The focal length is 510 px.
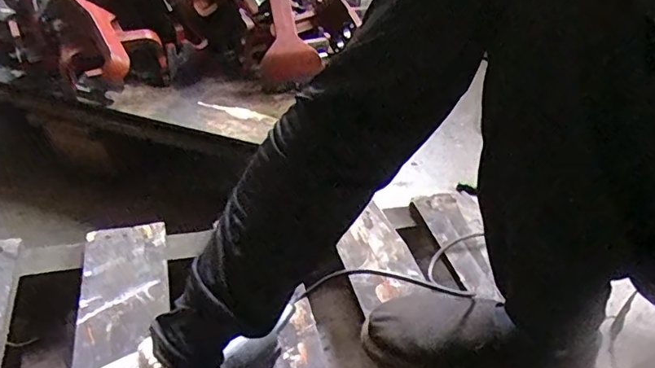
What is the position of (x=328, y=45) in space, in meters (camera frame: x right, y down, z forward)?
(0.003, -0.251, 0.930)

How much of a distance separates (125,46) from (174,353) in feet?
2.056

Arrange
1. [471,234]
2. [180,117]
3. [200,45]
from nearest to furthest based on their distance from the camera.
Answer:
[471,234] < [180,117] < [200,45]

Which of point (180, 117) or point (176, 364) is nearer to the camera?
point (176, 364)

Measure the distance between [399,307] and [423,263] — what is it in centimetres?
24.2

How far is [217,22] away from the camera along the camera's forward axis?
3.119 ft

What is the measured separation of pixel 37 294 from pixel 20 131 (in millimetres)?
634

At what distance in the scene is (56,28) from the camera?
0.861m

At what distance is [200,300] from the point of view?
379 millimetres

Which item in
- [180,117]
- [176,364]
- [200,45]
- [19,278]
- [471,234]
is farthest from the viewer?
[200,45]

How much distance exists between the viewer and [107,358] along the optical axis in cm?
55.4

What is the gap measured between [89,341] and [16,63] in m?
0.574

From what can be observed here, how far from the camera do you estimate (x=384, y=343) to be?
56.7 centimetres

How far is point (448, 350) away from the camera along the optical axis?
57.1 centimetres

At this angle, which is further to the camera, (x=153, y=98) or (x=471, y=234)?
(x=153, y=98)

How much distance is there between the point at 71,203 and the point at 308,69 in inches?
19.59

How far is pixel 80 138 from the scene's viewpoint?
2.845ft

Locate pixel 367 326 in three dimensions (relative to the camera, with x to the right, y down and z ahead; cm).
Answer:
(4.6, 16.2, 58.3)

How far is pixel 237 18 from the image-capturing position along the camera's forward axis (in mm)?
982

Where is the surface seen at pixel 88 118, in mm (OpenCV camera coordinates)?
(-387, -106, 843)

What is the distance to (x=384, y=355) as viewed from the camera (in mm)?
562

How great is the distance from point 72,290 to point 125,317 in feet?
0.375
